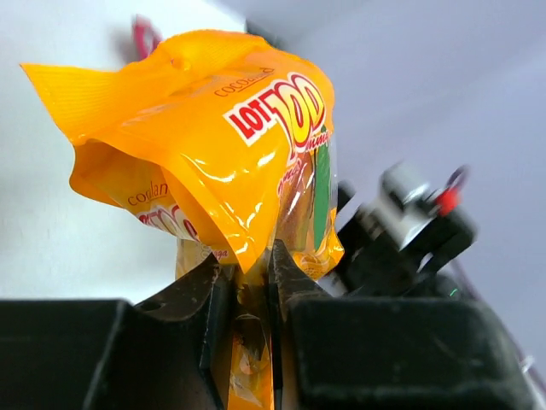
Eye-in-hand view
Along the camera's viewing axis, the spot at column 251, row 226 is 105mm out.
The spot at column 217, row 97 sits 116mm from the camera.
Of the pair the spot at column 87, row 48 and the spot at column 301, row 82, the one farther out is the spot at column 87, row 48.
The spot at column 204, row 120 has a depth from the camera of 105mm.
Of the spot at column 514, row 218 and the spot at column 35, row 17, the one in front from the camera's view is the spot at column 35, row 17.
